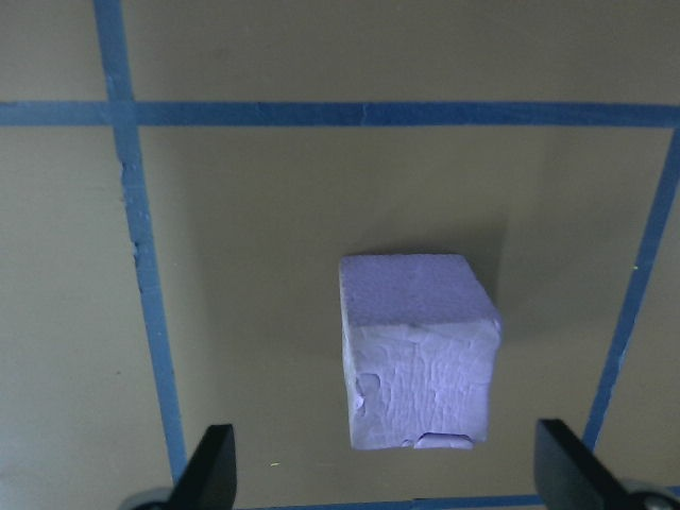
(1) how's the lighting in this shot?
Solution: It's fairly dim, with soft shadows on the surface.
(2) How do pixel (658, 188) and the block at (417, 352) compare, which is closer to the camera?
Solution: The block at (417, 352)
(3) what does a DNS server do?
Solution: It translates domain names into IP addresses so computers can find each other on a network.
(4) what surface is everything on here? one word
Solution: Floor
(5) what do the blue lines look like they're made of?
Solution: Blue masking tape
